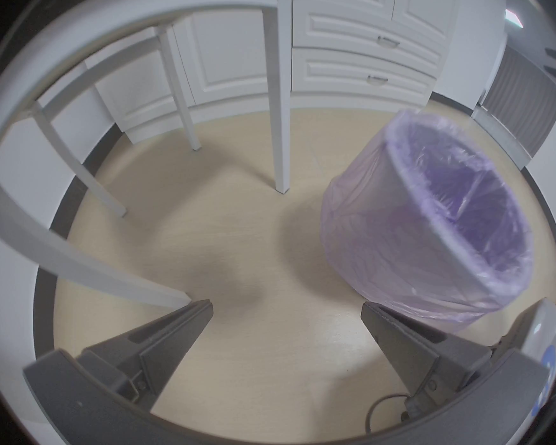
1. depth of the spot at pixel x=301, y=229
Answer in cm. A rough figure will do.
35 cm
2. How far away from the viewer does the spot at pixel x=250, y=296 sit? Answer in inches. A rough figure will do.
11 in
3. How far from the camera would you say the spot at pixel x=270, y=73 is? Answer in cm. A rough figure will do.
18 cm
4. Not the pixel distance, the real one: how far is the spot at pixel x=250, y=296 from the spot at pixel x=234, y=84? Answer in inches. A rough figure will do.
29 in
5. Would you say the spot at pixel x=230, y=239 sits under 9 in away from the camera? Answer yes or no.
No
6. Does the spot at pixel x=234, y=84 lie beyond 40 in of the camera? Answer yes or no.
No
